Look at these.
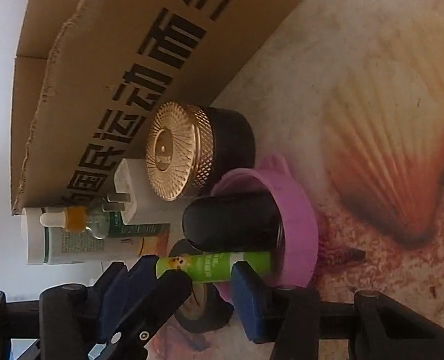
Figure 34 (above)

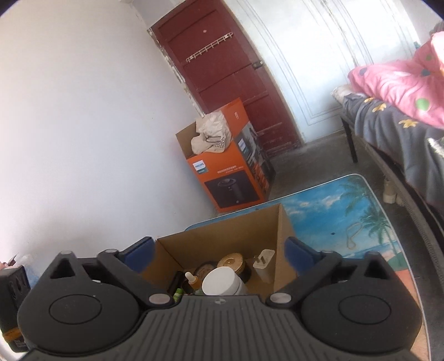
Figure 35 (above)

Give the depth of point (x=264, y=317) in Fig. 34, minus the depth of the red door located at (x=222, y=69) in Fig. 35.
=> -1629 mm
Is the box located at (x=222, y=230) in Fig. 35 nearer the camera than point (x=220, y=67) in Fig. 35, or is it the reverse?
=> the box located at (x=222, y=230) in Fig. 35
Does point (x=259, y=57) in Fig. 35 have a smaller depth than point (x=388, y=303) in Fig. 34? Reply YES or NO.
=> NO
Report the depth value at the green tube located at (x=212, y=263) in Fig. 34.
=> 184 mm
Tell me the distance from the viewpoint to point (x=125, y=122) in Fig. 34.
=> 231 mm
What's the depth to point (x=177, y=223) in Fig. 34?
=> 279 mm
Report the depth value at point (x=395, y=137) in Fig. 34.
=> 140 mm
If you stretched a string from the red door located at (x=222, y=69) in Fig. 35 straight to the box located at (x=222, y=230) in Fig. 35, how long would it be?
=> 1792 mm
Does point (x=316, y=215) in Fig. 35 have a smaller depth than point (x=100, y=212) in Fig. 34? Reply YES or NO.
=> NO
